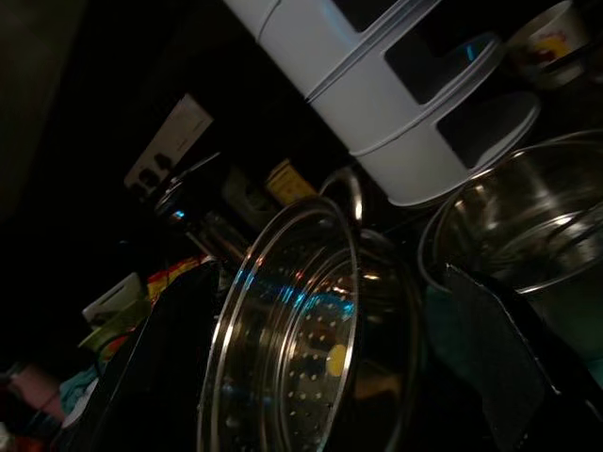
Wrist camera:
deeper object, the surface at (268, 50) vs the surface at (247, 279):
the surface at (268, 50)
the surface at (336, 51) depth from viewpoint:
431 millimetres
the surface at (275, 260) depth (from camera):
302 millimetres
the surface at (520, 35) z-depth:
484 millimetres
